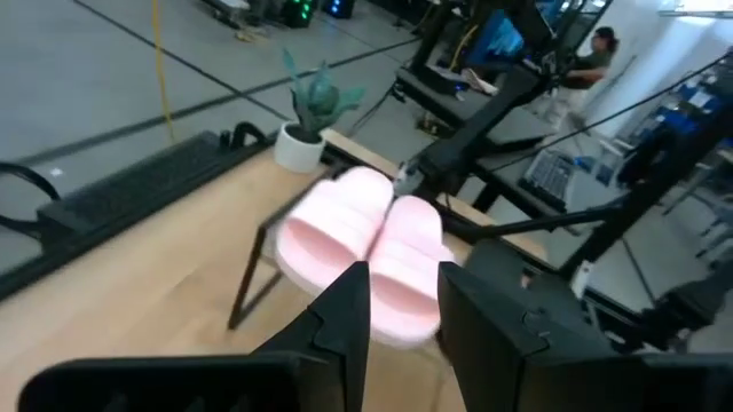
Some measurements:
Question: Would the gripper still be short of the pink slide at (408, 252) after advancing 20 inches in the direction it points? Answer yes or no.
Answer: no

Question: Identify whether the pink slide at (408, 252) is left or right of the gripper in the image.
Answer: From what I can see, right.

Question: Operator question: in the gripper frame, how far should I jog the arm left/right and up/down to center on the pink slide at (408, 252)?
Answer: The gripper should go 1.1 inches right and 4.5 inches down.

